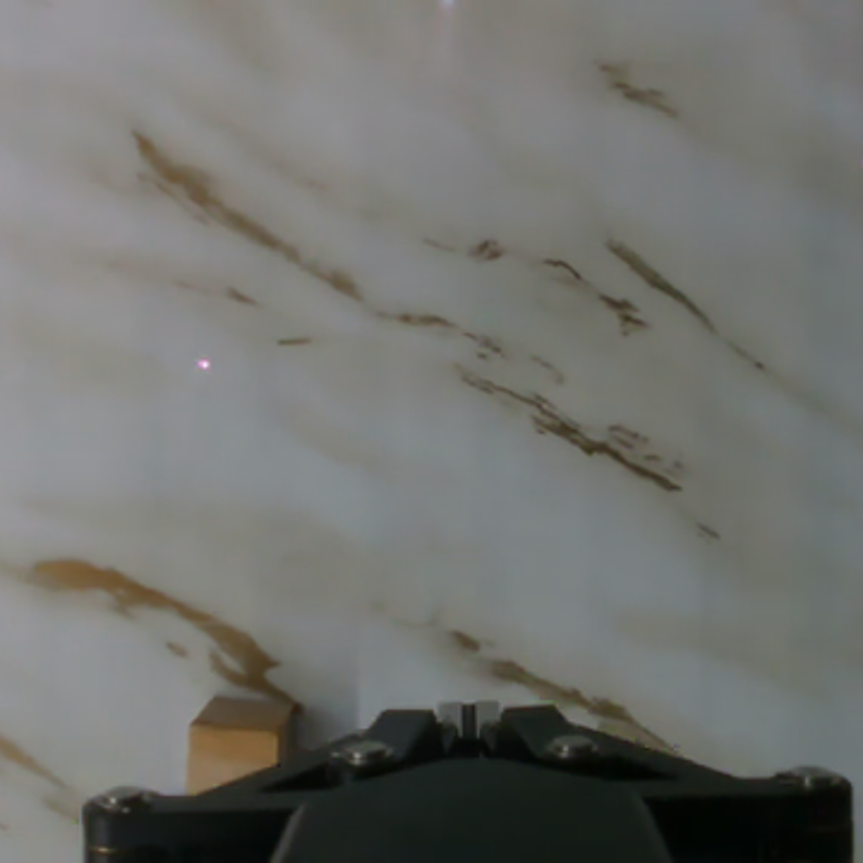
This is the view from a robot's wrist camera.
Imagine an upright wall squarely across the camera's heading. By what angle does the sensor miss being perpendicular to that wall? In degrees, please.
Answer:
4
